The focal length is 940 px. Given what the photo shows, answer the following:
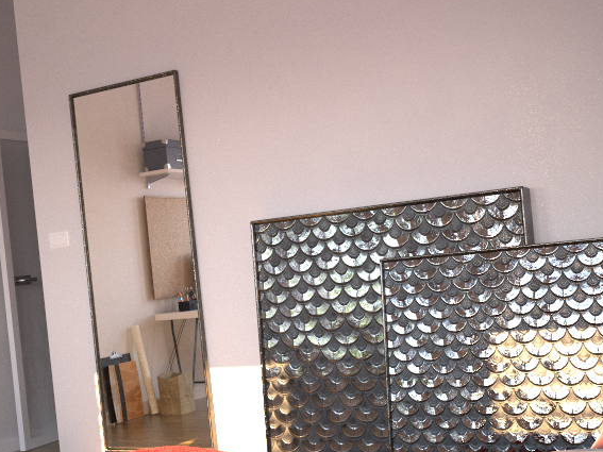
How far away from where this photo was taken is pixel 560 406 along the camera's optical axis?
348cm

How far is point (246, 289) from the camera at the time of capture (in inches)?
173

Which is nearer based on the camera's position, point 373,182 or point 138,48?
point 373,182

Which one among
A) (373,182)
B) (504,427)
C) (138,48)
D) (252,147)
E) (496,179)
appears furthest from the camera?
(138,48)

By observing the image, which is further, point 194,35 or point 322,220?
point 194,35

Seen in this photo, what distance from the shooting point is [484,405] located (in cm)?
362

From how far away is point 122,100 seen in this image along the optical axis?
15.4 feet

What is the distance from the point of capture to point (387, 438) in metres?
3.92

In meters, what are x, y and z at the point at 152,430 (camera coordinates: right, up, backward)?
(-0.74, -1.02, -4.66)

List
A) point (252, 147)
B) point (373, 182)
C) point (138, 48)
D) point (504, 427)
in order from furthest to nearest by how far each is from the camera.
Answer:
1. point (138, 48)
2. point (252, 147)
3. point (373, 182)
4. point (504, 427)

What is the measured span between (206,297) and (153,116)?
93 cm

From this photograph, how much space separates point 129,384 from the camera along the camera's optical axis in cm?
472

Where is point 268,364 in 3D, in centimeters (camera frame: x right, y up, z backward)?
(-15, -62, -421)

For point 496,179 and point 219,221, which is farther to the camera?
point 219,221

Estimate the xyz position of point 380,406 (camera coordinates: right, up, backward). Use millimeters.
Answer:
(330, -760, -3945)

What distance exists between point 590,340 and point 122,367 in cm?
237

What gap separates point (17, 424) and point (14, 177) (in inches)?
63.7

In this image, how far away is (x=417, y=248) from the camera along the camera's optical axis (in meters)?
3.89

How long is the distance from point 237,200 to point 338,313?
76cm

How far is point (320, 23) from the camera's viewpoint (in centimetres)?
419

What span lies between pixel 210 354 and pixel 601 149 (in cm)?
202

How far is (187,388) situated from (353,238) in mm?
1190

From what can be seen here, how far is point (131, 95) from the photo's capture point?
4.68 m
